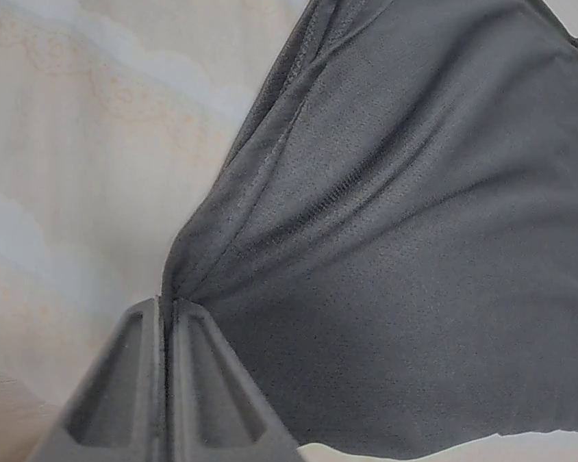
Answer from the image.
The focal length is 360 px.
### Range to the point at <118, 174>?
9.7 centimeters

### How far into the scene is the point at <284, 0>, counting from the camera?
14.5 centimeters

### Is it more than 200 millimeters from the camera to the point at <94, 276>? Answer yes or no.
no

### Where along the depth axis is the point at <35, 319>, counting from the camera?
8.2 centimeters

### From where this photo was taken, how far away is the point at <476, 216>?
16.6 centimeters

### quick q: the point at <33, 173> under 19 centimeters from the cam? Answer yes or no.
yes

